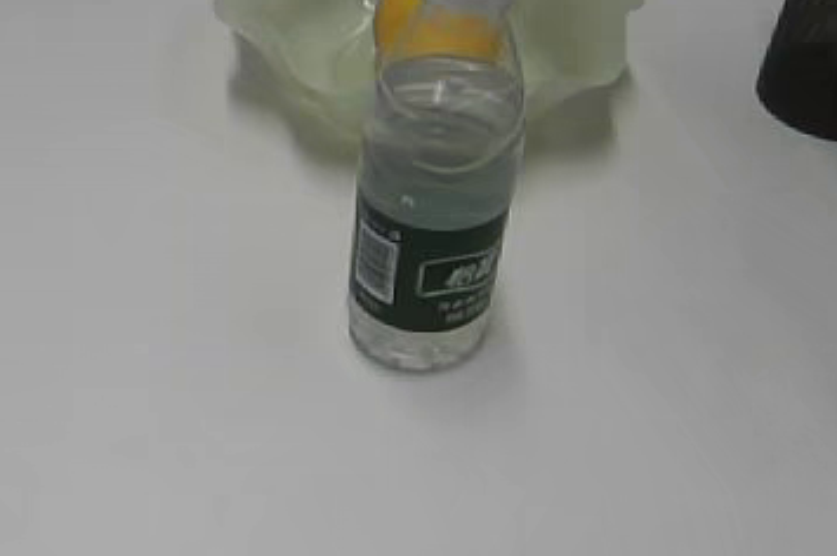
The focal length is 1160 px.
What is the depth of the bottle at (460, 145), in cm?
40.4
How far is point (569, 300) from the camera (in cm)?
50.5
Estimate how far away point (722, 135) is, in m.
0.587
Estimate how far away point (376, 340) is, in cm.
46.6
